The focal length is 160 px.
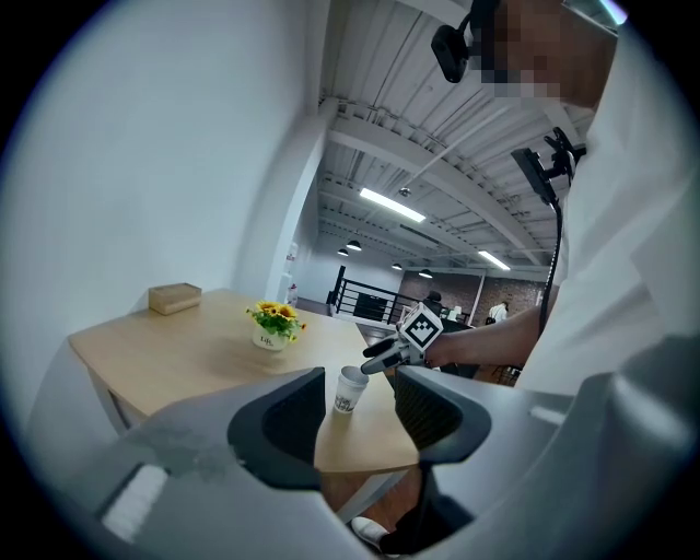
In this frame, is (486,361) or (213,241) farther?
(213,241)

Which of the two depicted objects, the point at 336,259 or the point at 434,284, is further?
the point at 434,284

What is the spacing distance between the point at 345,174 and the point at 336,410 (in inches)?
132.61

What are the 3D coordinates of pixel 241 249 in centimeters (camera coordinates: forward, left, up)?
(115.2, 88.0, 25.1)

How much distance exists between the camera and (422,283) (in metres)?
5.04

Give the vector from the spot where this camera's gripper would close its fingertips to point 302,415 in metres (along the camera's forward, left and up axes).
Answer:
(-0.033, 0.037, -0.023)

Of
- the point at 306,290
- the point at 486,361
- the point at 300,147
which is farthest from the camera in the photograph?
the point at 306,290

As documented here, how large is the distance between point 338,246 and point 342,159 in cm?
235.3

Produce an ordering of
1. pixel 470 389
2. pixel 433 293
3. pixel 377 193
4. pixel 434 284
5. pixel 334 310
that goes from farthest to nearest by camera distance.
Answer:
pixel 434 284
pixel 334 310
pixel 433 293
pixel 377 193
pixel 470 389

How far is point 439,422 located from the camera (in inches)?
2.40

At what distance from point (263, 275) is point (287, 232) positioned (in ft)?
1.53

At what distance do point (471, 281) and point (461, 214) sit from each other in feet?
8.03

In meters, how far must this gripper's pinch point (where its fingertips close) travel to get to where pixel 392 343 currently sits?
0.31

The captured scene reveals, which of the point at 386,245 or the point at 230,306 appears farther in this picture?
the point at 386,245

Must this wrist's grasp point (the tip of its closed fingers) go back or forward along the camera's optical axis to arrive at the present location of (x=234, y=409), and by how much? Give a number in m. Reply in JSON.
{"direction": "back", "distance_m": 0.060}

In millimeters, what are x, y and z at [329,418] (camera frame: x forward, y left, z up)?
(321, 53, -322)

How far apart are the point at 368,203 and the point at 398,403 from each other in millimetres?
3884

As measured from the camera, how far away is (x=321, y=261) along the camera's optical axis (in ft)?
14.43

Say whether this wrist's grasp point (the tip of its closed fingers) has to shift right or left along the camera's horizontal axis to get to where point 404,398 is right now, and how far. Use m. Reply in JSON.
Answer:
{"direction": "right", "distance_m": 0.027}

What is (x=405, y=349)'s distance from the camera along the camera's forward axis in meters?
0.32

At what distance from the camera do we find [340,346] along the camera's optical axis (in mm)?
744

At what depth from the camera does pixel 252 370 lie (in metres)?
0.40

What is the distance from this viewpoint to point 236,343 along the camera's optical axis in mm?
485

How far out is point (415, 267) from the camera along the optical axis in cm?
510.8

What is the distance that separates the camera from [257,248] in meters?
1.28

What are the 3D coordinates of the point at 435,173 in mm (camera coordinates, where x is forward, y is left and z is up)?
(1727, -1045, 1362)

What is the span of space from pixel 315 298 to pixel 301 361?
402.2 cm
